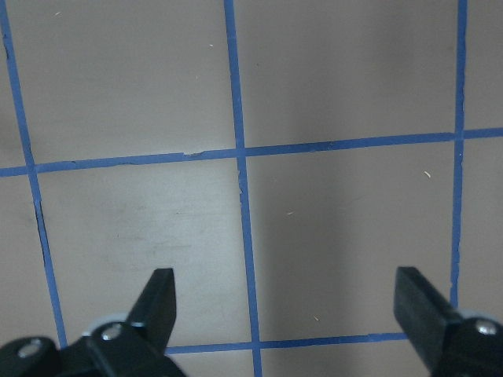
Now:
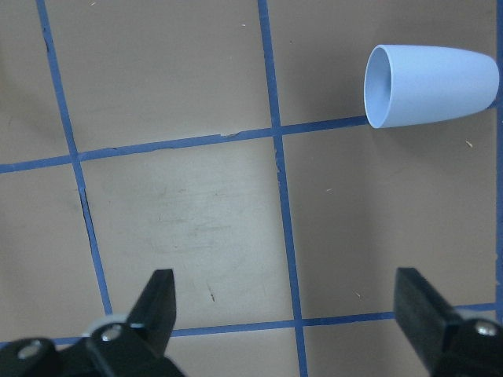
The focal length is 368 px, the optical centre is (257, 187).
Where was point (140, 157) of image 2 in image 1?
[100, 172]
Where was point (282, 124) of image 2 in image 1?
[246, 146]
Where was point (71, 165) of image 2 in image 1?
[27, 176]
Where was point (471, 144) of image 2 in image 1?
[429, 175]
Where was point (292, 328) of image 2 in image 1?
[249, 351]
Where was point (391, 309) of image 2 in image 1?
[348, 334]
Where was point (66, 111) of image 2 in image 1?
[24, 120]
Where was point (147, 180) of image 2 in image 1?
[106, 195]
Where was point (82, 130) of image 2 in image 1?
[40, 141]
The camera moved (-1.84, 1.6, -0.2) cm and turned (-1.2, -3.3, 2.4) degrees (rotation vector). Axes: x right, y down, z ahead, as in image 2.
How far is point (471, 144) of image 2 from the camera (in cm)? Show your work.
Same point in image 1: (429, 175)
Lens distortion: small
Without the rotation = (429, 175) rotated by (1.2, 3.3, -2.4) degrees = (455, 159)
Shift in x = 455 - 471 = -16 px
Pixels from centre = 455 - 257 = 198 px
Depth = (focal length * move right - pixels from centre * move ahead) / shift = (368 * (-1.84) - 198 * (-0.2)) / (-16) = (-677.12 - (-39.6)) / (-16) = -637.52 / (-16) = 39.8 cm
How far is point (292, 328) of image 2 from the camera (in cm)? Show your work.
Same point in image 1: (249, 351)
Lens distortion: small
Without the rotation = (249, 351) rotated by (1.2, 3.3, -2.4) degrees = (277, 342)
Shift in x = 277 - 292 = -15 px
Pixels from centre = 277 - 257 = 20 px
Depth = (focal length * move right - pixels from centre * move ahead) / shift = (368 * (-1.84) - 20 * (-0.2)) / (-15) = (-677.12 - (-4)) / (-15) = -673.12 / (-15) = 44.9 cm
